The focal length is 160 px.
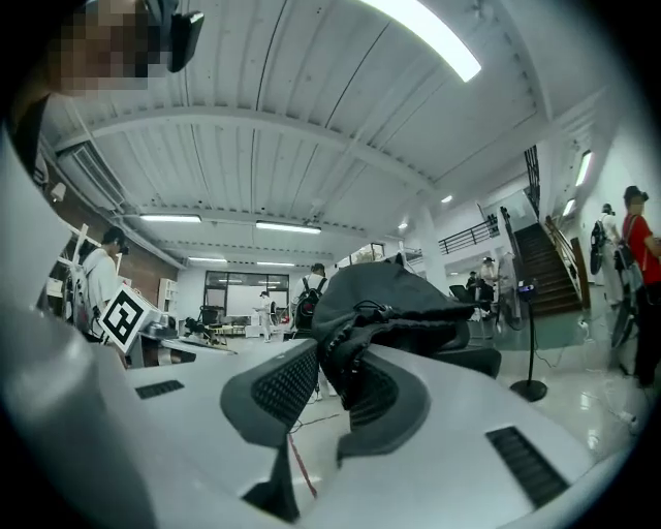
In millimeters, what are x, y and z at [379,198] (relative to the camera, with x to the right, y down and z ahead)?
(912, -1168, 2659)

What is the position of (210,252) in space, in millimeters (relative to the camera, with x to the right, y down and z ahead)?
(-3560, -302, 3980)

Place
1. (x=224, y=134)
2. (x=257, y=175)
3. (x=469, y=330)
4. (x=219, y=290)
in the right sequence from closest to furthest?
(x=469, y=330), (x=224, y=134), (x=257, y=175), (x=219, y=290)

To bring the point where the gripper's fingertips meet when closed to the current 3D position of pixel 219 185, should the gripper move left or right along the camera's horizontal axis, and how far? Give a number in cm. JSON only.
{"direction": "left", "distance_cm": 169.8}

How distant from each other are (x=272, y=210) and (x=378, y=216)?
2218mm

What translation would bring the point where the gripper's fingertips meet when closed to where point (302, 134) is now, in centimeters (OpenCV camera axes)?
(-26.3, -130.9, 115.9)

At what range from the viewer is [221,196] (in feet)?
7.298

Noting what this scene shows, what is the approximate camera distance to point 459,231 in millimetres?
5600

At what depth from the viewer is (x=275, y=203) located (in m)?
2.623

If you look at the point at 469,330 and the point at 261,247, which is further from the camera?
the point at 261,247

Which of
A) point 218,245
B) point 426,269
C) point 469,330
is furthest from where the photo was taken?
point 218,245

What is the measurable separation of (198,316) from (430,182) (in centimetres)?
724.4

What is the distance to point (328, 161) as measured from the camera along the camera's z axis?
1853mm

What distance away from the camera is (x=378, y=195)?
8.459 ft

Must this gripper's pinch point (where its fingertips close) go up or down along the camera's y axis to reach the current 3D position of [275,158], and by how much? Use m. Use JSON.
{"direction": "up", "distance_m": 1.384}

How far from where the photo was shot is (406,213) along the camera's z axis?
2739 mm

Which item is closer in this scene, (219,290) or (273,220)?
(273,220)

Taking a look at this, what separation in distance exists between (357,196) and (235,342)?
5358 mm

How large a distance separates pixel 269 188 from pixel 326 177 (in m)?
0.929

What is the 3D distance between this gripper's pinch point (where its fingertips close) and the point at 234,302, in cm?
610.0

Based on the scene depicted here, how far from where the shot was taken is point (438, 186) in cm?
210.4

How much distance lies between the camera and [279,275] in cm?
543.2

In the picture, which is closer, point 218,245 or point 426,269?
point 426,269

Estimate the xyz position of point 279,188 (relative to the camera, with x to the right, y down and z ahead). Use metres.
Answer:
(-0.799, -1.181, 2.280)

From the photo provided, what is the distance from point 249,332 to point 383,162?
622.1 centimetres

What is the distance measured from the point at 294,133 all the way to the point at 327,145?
361 mm

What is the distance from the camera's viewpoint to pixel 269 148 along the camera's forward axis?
1555 mm
